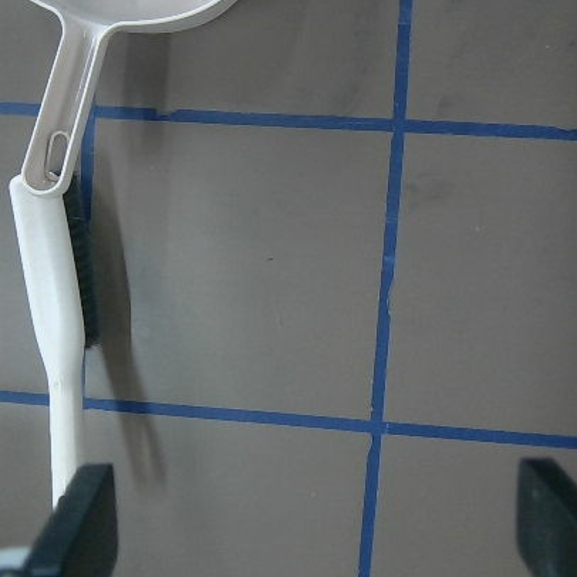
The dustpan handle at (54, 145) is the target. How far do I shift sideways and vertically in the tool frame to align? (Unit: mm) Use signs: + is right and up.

-157, 88

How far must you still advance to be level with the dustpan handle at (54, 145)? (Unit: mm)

305

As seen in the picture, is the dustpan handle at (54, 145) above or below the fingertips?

above

